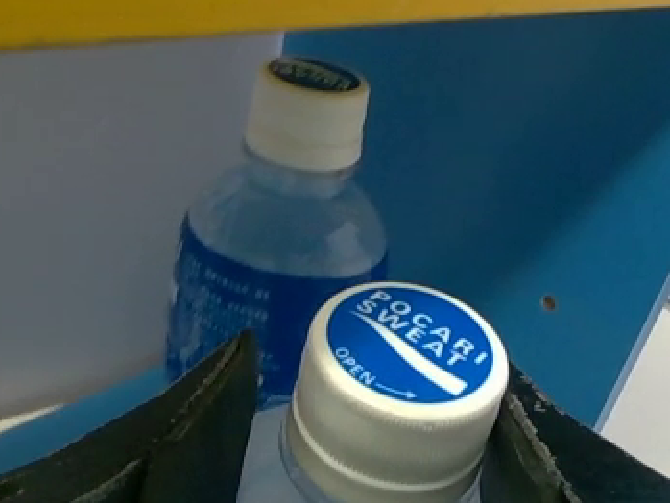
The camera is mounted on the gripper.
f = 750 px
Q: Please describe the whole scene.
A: Two dark gripper fingers are around a bottle with a white cap and a blue Pocari Sweat logo on top. Another white-capped bottle with a blue label stands behind it. There are blue and pale grey surfaces around them, with a yellow edge running across the top.
Q: Depth reading at point (102, 367)?
A: 39.4 cm
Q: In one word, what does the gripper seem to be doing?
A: Grasping
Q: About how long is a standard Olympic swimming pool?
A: 50 metres
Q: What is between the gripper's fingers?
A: A bottle with a white cap
